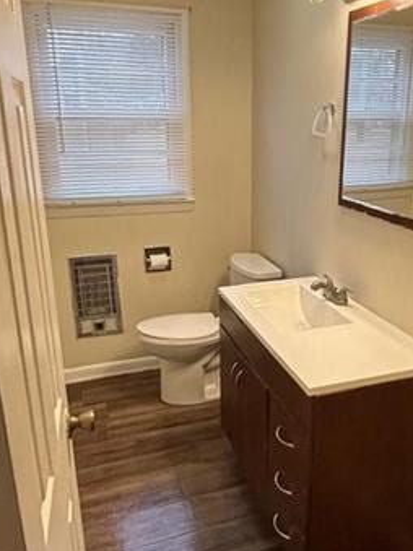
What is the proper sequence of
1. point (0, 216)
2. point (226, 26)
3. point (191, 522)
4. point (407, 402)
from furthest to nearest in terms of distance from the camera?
point (226, 26)
point (191, 522)
point (407, 402)
point (0, 216)

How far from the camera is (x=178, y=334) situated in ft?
8.80

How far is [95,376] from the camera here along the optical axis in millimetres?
3156

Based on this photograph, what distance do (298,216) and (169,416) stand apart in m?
1.29

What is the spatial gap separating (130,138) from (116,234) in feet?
1.83

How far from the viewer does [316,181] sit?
221 cm

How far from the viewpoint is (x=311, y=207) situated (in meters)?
2.28

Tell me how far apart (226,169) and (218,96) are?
1.38 ft

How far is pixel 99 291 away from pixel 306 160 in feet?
4.88

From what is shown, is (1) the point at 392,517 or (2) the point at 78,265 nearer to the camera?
(1) the point at 392,517

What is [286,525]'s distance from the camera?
1638mm

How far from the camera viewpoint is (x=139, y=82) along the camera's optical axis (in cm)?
281

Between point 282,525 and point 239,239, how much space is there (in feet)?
6.05

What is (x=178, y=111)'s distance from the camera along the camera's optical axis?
2.89 m

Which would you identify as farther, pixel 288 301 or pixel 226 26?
pixel 226 26

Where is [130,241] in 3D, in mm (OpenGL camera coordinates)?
(-427, 199, -3008)

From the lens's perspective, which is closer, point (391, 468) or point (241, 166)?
point (391, 468)

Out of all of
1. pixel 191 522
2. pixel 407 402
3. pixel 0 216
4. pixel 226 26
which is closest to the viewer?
pixel 0 216

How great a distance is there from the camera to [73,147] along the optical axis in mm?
2825

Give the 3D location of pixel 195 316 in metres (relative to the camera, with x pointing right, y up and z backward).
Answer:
(-0.04, -0.25, -2.92)

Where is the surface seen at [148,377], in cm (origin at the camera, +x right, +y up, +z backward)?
(-34, -65, -314)

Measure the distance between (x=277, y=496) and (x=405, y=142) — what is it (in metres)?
1.30

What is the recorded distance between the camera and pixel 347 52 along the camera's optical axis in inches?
72.7
